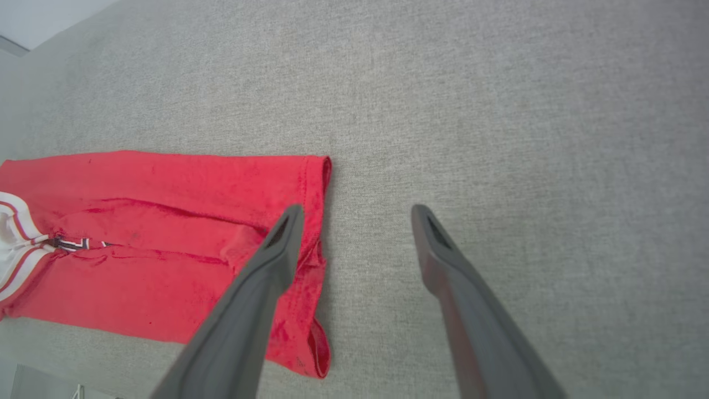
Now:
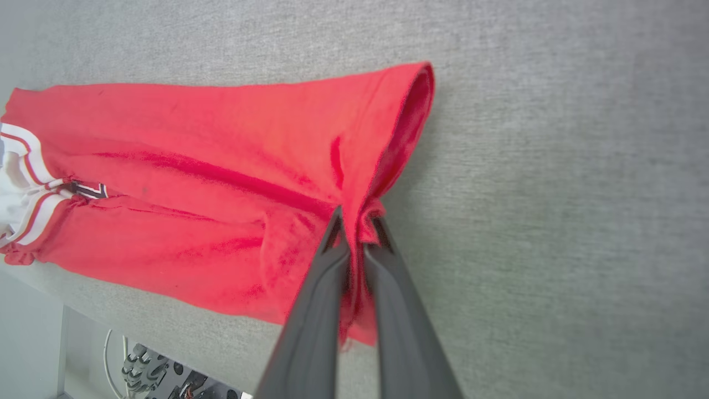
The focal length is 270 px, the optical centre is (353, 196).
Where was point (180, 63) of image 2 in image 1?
[163, 137]
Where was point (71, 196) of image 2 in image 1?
[54, 250]
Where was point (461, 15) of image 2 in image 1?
[356, 102]
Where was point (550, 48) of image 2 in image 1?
[409, 120]
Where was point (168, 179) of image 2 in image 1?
[148, 226]
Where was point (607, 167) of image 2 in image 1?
[450, 190]
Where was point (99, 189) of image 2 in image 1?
[81, 243]
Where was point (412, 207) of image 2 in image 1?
[333, 229]
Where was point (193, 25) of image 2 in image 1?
[174, 109]
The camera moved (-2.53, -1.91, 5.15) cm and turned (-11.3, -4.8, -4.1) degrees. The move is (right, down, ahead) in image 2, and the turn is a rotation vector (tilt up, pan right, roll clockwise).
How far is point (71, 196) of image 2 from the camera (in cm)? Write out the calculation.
Same point in image 1: (54, 250)
Lens distortion: too large to triangulate
Depth by eye ≈ 22.8 cm
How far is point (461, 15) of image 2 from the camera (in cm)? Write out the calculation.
Same point in image 1: (356, 102)
Lens distortion: small
Corrected for the turn = (356, 102) rotated by (11.3, 4.8, 4.1) degrees = (390, 38)
Shift in x = 390 - 461 = -71 px
Pixels from centre = 390 - 353 = 37 px
Depth = (focal length · move right - pixels from centre · move ahead) / shift = (270 · (-2.53) - 37 · 5.15) / (-71) = (-683.1 - 190.55) / (-71) = -873.65 / (-71) = 12.3 cm
